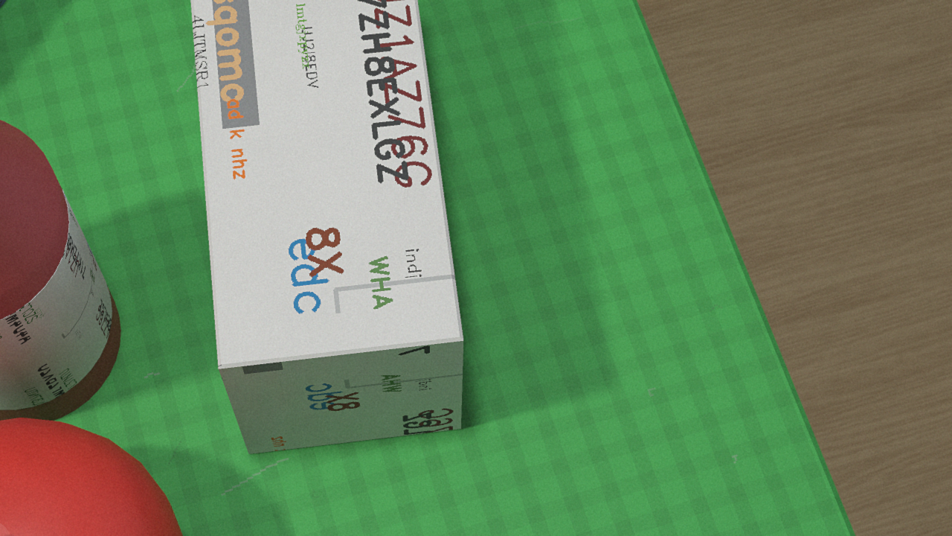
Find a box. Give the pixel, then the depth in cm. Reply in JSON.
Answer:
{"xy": [326, 222], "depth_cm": 42.8}

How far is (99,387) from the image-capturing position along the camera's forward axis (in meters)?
0.484

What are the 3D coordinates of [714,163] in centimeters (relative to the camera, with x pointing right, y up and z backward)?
(20.8, 9.1, -150.2)

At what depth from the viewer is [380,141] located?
17.23 inches

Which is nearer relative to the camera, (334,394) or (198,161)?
(334,394)

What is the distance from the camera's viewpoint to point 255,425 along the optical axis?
45.6cm

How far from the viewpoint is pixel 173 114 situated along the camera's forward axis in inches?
20.47

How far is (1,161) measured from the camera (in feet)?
1.303

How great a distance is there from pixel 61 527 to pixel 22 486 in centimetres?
1.4

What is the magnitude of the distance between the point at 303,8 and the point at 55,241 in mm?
93

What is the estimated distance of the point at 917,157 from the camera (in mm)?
1508

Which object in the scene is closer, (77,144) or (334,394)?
(334,394)

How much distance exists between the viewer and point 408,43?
449mm

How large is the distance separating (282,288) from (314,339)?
1.6 centimetres

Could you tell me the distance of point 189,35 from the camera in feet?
1.741

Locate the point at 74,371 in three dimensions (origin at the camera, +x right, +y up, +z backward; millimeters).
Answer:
(-108, -28, -462)

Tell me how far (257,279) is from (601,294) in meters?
0.119
